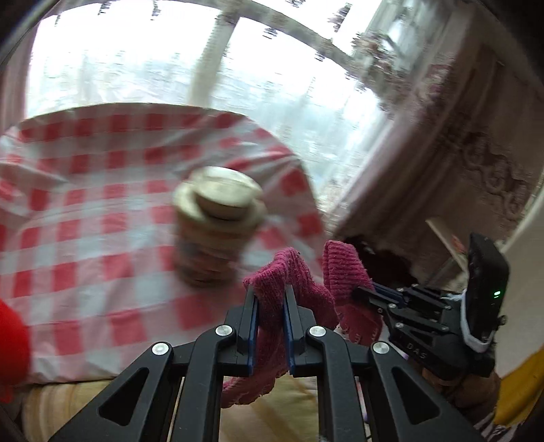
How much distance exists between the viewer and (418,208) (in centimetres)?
142.0

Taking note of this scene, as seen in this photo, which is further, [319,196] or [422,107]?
[319,196]

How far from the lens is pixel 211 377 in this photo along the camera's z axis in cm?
5.4

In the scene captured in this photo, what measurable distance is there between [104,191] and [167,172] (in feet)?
0.609

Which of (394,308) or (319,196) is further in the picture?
(319,196)

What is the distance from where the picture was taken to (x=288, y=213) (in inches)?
20.16

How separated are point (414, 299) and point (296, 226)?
34.7cm

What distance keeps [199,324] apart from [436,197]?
1854 millimetres

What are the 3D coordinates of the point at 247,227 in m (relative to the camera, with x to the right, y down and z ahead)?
(-0.029, -0.009, 0.284)

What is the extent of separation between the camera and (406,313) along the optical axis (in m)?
0.165

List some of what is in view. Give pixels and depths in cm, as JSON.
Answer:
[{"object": "red-and-white checked tablecloth", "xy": [101, 211], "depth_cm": 34.9}]

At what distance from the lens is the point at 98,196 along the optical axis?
37.0 centimetres

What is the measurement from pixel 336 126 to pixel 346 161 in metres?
0.324

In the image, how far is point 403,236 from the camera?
5.281 ft

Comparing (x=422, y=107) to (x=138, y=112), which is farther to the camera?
(x=422, y=107)

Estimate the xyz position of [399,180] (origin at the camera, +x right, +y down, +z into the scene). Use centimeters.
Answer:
(94.5, -38.8, 126.1)

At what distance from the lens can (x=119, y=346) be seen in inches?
8.36

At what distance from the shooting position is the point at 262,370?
11.7cm
